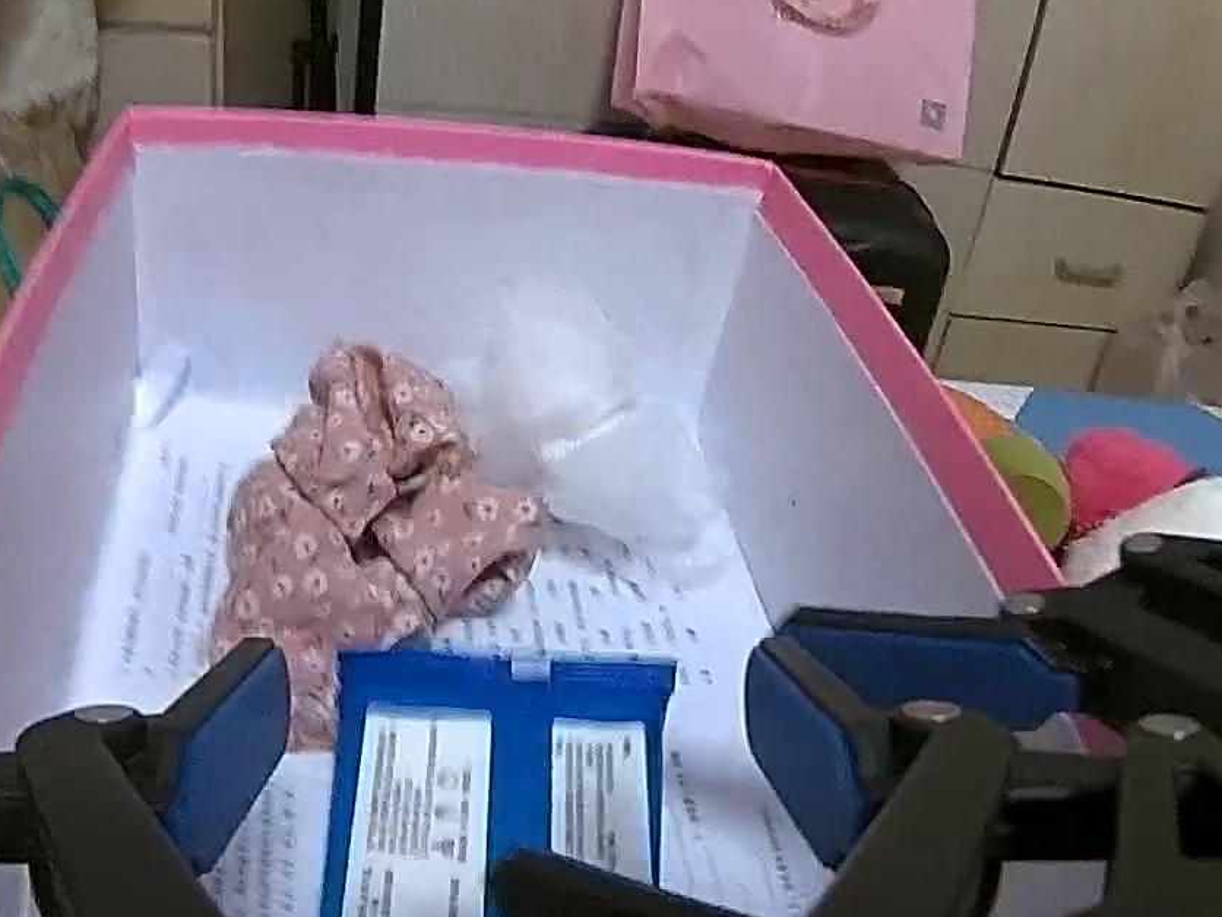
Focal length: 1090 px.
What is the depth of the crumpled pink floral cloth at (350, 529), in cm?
29.2
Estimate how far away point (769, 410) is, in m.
0.33
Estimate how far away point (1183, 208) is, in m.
1.16
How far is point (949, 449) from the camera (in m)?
0.23
